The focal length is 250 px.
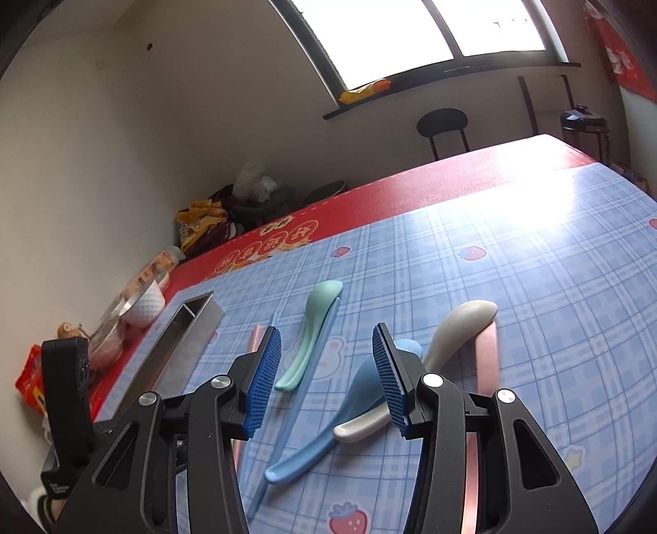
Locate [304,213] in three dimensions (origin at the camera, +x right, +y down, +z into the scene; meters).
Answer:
(-0.045, -0.138, 0.578)

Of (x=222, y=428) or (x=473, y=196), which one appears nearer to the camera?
(x=222, y=428)

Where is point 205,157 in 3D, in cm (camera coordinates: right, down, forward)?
(-69.1, -67.5, 126.2)

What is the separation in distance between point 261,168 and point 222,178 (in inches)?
14.52

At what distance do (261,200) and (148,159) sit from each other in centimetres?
64.8

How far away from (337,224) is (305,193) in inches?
37.06

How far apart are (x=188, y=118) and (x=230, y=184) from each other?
51.0 cm

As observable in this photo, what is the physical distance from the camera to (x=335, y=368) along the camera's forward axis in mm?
200

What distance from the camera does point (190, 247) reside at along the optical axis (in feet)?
2.98

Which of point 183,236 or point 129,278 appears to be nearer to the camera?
point 129,278

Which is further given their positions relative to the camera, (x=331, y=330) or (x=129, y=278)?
(x=129, y=278)

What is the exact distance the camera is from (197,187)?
4.034 feet

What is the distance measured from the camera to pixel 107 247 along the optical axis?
0.73m

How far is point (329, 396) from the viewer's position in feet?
0.59

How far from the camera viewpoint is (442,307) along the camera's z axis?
0.20 m

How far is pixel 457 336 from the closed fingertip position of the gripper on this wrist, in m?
0.09

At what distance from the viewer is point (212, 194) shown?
131.6 cm

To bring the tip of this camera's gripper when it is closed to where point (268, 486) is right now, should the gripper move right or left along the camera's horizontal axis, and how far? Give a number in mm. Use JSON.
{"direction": "left", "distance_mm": 41}

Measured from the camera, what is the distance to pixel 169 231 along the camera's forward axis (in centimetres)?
103.5

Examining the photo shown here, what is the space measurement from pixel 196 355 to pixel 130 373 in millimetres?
253

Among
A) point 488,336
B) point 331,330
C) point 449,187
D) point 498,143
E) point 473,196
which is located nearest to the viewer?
point 488,336

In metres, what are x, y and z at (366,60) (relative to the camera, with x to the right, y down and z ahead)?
(0.211, -1.066, 0.931)

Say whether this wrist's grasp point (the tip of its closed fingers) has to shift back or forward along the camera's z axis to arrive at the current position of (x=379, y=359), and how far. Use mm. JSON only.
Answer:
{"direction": "back", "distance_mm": 29}

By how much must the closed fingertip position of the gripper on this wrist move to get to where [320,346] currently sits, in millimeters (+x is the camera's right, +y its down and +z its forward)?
(-5, 29, 93)

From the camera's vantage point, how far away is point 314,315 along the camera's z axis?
249 millimetres

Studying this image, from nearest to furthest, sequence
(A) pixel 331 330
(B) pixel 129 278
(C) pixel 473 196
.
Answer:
(A) pixel 331 330 < (C) pixel 473 196 < (B) pixel 129 278

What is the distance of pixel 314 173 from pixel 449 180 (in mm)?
964
